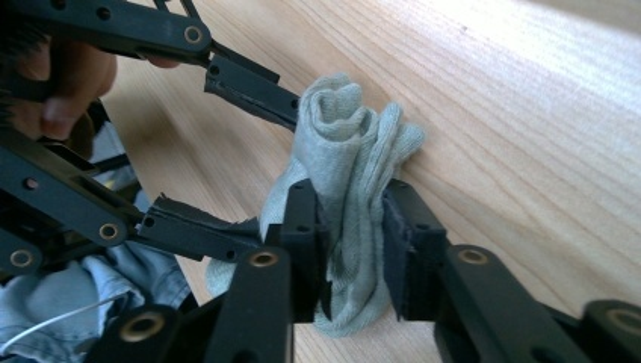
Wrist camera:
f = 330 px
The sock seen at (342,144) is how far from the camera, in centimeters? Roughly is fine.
8 centimeters.

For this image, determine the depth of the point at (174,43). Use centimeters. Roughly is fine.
9 centimeters.

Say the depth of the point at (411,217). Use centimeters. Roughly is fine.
7 centimeters.

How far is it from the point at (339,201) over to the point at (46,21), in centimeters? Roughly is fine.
9 centimeters.

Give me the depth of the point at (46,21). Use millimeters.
85 millimeters.

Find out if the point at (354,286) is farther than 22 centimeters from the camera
No.

